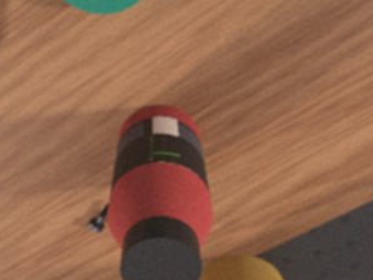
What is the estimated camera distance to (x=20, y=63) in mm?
240

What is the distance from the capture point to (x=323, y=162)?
0.275 meters

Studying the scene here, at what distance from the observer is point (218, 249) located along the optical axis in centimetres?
29.9

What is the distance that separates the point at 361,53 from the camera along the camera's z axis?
0.249 meters
